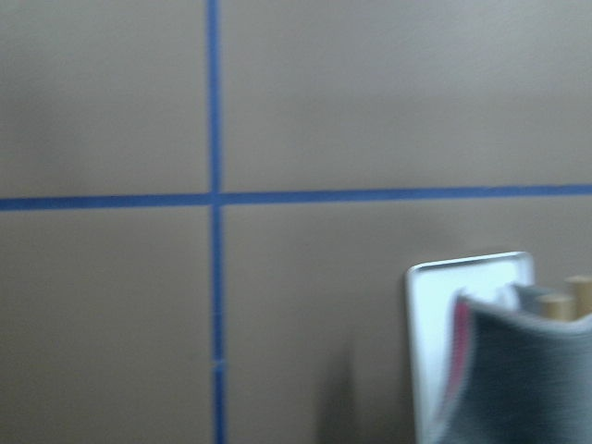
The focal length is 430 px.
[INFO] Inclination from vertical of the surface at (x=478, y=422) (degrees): 44
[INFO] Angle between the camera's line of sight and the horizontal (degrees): 83
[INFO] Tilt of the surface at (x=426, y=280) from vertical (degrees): 89
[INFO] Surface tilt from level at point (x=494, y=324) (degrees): 70
